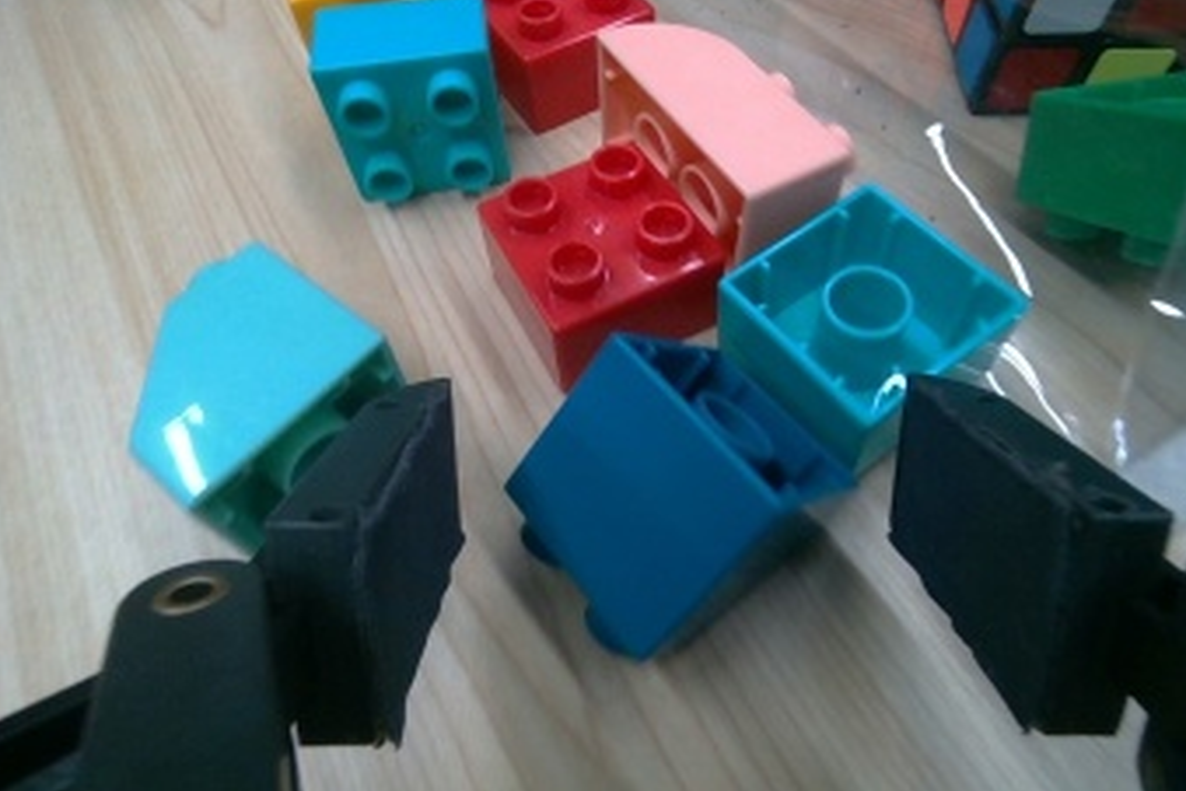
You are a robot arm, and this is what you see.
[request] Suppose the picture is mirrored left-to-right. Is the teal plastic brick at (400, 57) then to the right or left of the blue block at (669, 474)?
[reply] right
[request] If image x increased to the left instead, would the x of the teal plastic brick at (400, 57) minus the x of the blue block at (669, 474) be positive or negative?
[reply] positive
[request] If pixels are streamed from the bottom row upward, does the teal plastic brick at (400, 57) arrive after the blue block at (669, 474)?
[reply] yes
